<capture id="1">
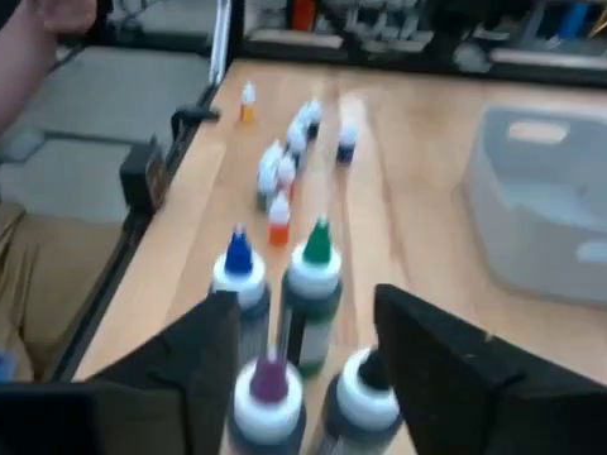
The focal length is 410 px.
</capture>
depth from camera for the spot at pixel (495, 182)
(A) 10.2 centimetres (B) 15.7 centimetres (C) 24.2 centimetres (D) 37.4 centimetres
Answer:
(D) 37.4 centimetres
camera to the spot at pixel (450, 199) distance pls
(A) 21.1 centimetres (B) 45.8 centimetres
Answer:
(B) 45.8 centimetres
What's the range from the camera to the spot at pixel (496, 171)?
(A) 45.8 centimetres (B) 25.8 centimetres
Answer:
(A) 45.8 centimetres
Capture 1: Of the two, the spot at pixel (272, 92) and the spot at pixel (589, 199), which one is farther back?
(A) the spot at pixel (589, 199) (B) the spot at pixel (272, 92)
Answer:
(B) the spot at pixel (272, 92)
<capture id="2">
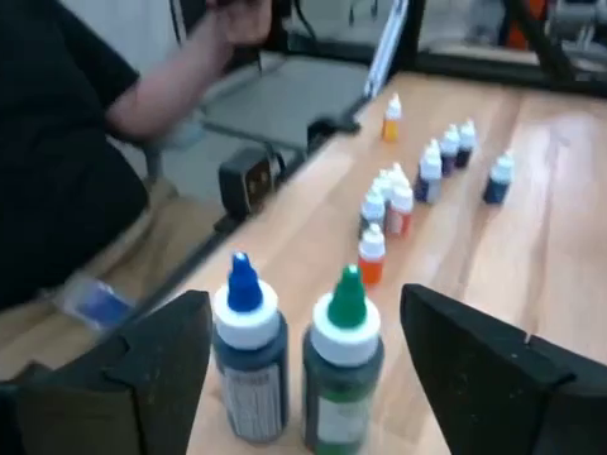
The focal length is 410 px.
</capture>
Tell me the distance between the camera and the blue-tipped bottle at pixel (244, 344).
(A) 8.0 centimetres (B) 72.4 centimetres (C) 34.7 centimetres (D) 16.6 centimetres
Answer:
(D) 16.6 centimetres
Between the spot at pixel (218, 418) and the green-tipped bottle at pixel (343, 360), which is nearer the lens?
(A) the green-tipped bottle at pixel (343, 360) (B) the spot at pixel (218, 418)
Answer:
(A) the green-tipped bottle at pixel (343, 360)
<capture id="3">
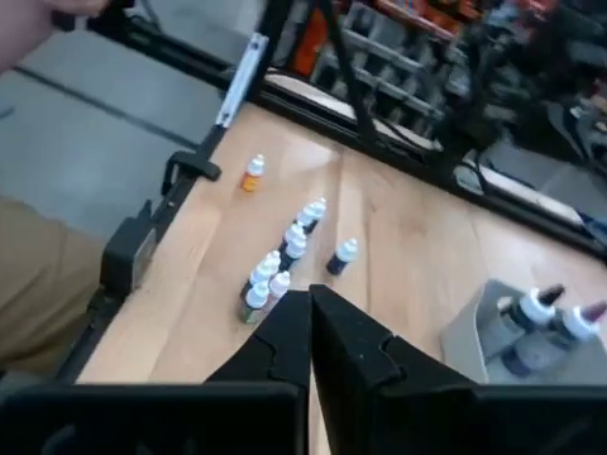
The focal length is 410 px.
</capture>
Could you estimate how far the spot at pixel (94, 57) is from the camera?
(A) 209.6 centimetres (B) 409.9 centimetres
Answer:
(A) 209.6 centimetres
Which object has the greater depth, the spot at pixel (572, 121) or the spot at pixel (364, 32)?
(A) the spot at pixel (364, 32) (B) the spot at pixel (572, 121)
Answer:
(A) the spot at pixel (364, 32)
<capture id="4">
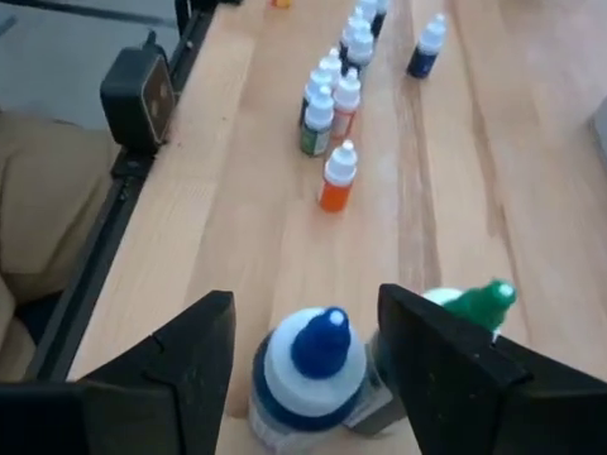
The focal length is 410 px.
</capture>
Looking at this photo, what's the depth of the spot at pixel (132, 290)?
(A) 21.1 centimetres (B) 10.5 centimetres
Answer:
(A) 21.1 centimetres
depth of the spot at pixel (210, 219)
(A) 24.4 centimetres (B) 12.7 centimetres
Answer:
(A) 24.4 centimetres
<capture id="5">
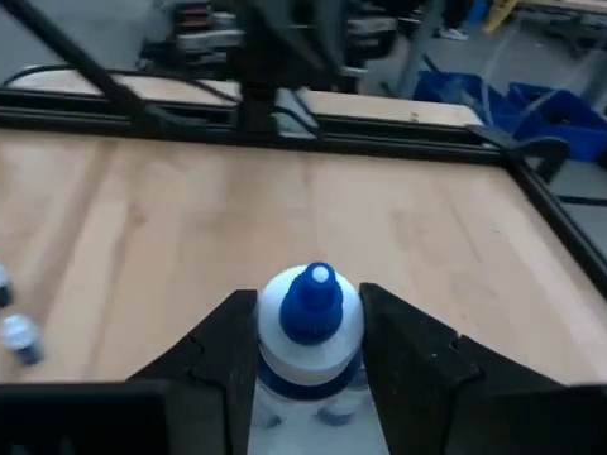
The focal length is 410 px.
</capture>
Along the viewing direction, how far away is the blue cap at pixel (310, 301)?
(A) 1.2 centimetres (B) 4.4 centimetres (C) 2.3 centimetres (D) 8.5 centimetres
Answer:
(D) 8.5 centimetres
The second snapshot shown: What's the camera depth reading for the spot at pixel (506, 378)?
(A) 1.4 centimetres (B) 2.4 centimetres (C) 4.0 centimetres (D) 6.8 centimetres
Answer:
(D) 6.8 centimetres
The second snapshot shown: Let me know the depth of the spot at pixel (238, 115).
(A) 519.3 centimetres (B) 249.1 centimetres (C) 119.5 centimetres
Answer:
(B) 249.1 centimetres
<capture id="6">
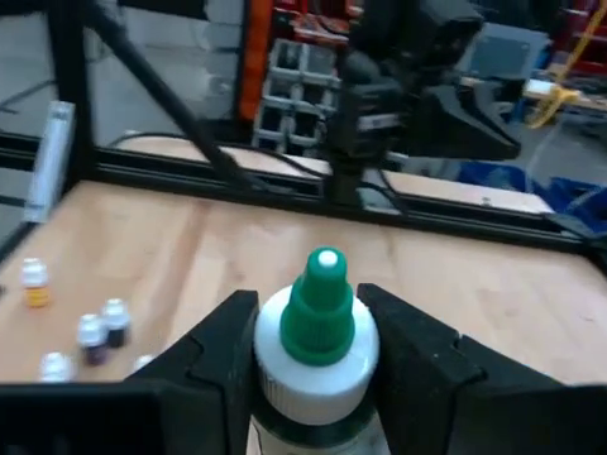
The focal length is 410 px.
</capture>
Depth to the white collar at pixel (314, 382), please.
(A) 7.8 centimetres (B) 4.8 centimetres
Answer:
(A) 7.8 centimetres
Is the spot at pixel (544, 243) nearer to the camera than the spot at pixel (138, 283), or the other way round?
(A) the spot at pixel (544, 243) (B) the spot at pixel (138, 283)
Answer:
(B) the spot at pixel (138, 283)
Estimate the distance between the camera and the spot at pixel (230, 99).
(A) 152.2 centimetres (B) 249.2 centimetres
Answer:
(B) 249.2 centimetres
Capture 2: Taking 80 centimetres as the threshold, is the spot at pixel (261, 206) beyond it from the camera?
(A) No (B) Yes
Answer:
(A) No
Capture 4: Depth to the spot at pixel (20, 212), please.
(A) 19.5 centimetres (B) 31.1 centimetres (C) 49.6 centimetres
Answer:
(C) 49.6 centimetres
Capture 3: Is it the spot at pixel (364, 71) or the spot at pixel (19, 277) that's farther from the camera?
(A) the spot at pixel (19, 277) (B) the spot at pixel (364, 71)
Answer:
(B) the spot at pixel (364, 71)
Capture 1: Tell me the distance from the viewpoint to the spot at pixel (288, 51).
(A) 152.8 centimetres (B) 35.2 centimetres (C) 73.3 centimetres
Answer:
(C) 73.3 centimetres
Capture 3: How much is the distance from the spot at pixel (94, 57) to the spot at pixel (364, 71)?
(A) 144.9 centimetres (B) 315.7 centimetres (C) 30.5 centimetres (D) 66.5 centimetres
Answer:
(A) 144.9 centimetres
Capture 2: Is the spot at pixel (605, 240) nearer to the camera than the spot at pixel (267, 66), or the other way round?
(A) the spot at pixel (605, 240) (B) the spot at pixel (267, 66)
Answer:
(A) the spot at pixel (605, 240)
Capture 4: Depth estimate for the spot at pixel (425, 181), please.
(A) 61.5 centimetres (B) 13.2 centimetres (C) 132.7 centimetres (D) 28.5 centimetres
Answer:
(D) 28.5 centimetres
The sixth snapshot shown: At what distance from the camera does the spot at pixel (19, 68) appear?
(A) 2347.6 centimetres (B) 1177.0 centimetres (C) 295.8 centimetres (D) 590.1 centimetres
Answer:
(C) 295.8 centimetres
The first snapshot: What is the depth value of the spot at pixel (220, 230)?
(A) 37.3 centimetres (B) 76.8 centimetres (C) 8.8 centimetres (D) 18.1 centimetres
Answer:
(A) 37.3 centimetres
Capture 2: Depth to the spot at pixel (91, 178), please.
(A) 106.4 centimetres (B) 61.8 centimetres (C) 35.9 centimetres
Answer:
(B) 61.8 centimetres
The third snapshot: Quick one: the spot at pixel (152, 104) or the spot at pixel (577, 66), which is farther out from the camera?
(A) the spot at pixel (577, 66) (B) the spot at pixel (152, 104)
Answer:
(B) the spot at pixel (152, 104)
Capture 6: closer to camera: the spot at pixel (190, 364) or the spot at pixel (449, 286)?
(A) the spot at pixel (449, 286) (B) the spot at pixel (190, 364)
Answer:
(B) the spot at pixel (190, 364)
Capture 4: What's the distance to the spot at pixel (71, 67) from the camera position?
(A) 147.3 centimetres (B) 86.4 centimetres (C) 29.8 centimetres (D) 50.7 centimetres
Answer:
(A) 147.3 centimetres
